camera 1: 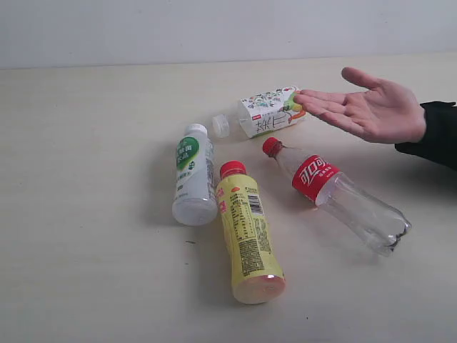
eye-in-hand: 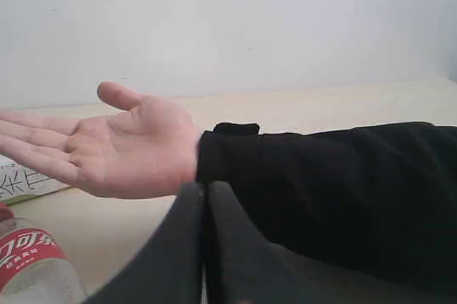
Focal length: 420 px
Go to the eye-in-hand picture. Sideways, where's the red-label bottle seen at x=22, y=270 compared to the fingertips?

Left: 0.132 meters.

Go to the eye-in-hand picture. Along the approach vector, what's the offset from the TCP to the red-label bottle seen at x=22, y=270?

Approximately 0.146 meters.

